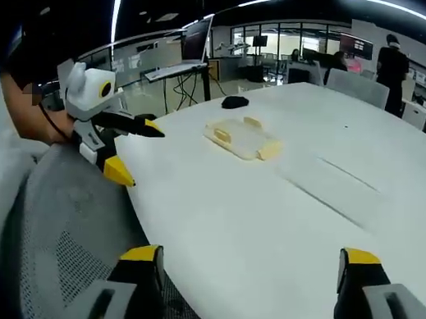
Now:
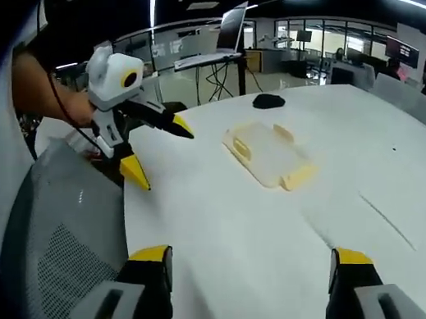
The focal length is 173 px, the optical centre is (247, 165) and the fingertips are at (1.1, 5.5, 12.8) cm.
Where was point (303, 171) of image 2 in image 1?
[274, 146]
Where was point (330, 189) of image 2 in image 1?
[297, 157]
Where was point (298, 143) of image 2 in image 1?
[266, 129]
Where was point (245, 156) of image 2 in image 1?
[225, 140]
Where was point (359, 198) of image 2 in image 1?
[323, 162]
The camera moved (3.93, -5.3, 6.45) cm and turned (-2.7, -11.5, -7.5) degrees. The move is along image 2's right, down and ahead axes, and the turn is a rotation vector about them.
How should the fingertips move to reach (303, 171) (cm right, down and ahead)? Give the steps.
In image 1: (274, 146)
Lens distortion: small
With the camera's turn undone = (274, 146) rotated by (2.7, 11.5, 7.5) degrees = (314, 143)
Shift in y = 143 - 171 = -28 px
Pixels from centre = 143 - 165 = -22 px
Depth = (focal length × move down - pixels from centre × move ahead) / shift = (173 × (-5.3) - (-22) × 6.45) / (-28) = (-916.9 - (-141.9)) / (-28) = -775 / (-28) = 27.7 cm
Right of the camera ≈ 9.2 cm
Down from the camera ≈ 1.0 cm
From the fingertips = (right, down, depth) - fingertips = (9.2, 1.0, 27.7) - (1.1, 5.5, 12.8) = (8.1, -4.5, 14.9) cm
Is that point where the fingertips would close? no
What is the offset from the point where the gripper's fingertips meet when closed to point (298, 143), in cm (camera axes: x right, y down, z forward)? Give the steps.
In image 1: (266, 129)
Lens distortion: small
With the camera's turn undone = (266, 129) rotated by (2.7, 11.5, 7.5) degrees = (308, 124)
Shift in y = 124 - 143 = -19 px
Pixels from centre = 124 - 165 = -41 px
Depth = (focal length × move down - pixels from centre × move ahead) / shift = (173 × (-5.3) - (-41) × 6.45) / (-19) = (-916.9 - (-264.45)) / (-19) = -652.45 / (-19) = 34.3 cm
Right of the camera ≈ 10.4 cm
Down from the camera ≈ -4.5 cm
From the fingertips = (right, down, depth) - fingertips = (10.4, -4.5, 34.3) - (1.1, 5.5, 12.8) = (9.3, -10.0, 21.5) cm
Is that point where the fingertips would close? no
